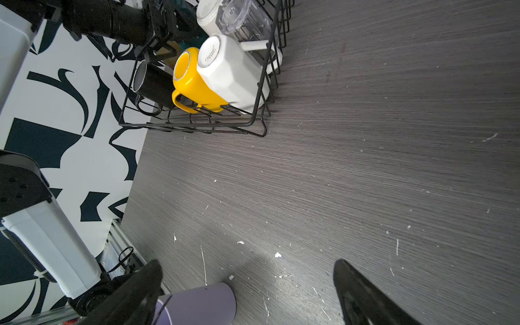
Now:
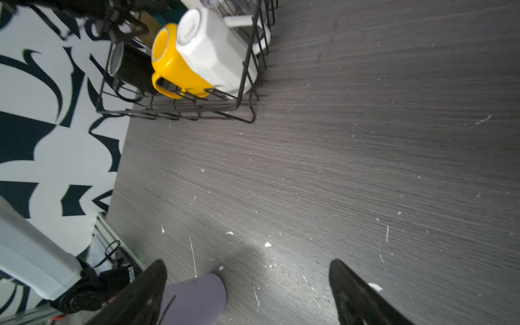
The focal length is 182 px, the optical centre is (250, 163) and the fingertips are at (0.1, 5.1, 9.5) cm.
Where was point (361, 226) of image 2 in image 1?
[371, 238]
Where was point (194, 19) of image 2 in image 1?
[214, 44]
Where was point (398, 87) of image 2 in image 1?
[404, 105]
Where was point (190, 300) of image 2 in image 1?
[200, 308]
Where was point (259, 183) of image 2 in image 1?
[270, 194]
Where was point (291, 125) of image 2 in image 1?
[301, 139]
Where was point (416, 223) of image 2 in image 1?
[426, 237]
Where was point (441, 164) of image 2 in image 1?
[449, 179]
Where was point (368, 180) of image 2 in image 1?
[377, 193]
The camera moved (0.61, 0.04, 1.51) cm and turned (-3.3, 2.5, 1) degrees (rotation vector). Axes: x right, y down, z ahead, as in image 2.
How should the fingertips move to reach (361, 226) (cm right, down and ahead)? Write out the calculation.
Match in image 1: (371, 238)
Lens distortion: small
Corrected for the turn = (371, 238) rotated by (3.3, -2.5, -1) degrees = (359, 222)
Shift in y = 222 − 226 = -4 px, too small to triangulate
Depth ≈ 21.9 cm
Right of the camera ≈ 13.4 cm
Down from the camera ≈ 7.0 cm
Offset = (right, down, depth) − fingertips = (13.4, 7.0, 21.9) − (0.1, 5.1, 9.5) = (13.3, 1.9, 12.4) cm
Between the fingers? no
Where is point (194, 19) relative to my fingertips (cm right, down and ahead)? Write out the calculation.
Match in image 1: (214, 44)
Lens distortion: small
Corrected for the turn = (214, 44) rotated by (3.3, -2.5, -1) degrees = (202, 28)
Shift in y = 28 − 19 = 9 px, too small to triangulate
Depth ≈ 22.4 cm
Right of the camera ≈ -6.8 cm
Down from the camera ≈ -16.6 cm
Offset = (right, down, depth) − fingertips = (-6.8, -16.6, 22.4) − (0.1, 5.1, 9.5) = (-6.9, -21.7, 12.9) cm
Between the fingers? no
